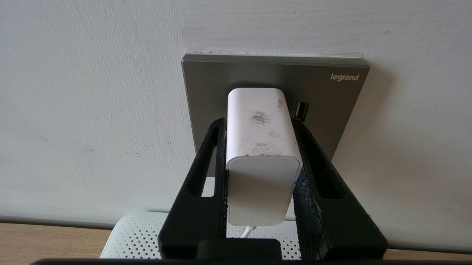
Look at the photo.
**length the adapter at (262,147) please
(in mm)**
70 millimeters

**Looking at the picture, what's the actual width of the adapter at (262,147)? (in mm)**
29 millimeters

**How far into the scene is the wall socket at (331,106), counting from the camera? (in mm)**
118 millimeters

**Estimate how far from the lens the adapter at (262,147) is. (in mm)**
91 millimeters

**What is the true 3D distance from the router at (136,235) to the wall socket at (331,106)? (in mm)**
188 millimeters

